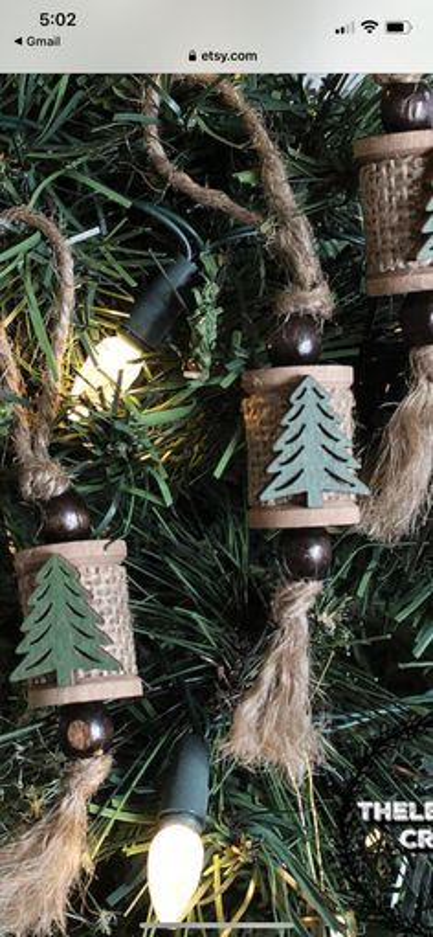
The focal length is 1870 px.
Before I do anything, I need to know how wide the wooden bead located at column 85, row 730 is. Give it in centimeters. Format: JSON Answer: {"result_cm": 1.4}
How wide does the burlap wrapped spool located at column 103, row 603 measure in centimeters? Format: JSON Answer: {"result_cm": 2.6}
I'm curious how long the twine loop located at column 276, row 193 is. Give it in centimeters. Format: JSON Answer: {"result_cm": 7.4}
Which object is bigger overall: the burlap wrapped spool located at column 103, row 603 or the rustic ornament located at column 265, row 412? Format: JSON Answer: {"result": "rustic ornament"}
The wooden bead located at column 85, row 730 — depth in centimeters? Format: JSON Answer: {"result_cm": 46.5}
